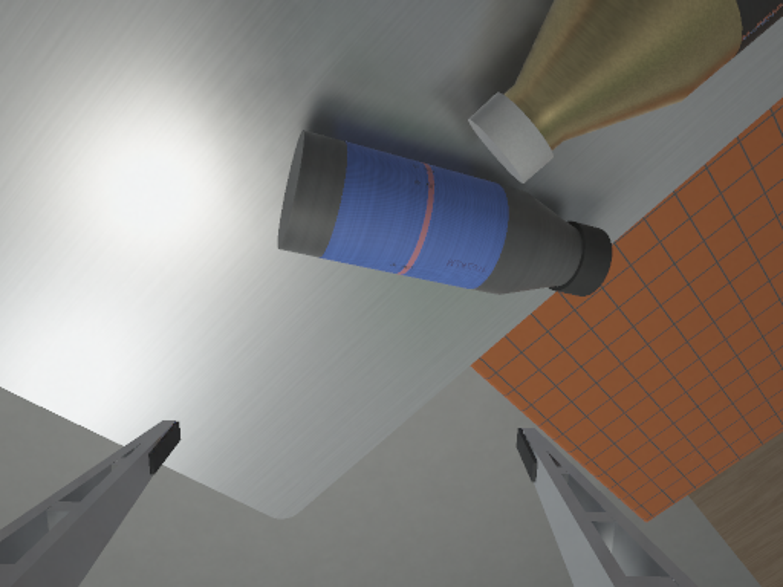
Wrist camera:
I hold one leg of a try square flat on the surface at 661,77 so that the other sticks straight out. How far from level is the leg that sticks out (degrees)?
approximately 62°
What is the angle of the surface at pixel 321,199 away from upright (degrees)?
approximately 73°
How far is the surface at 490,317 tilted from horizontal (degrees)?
approximately 0°
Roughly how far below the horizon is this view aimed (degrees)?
approximately 59°
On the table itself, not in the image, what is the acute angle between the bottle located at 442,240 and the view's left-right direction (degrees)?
approximately 18°
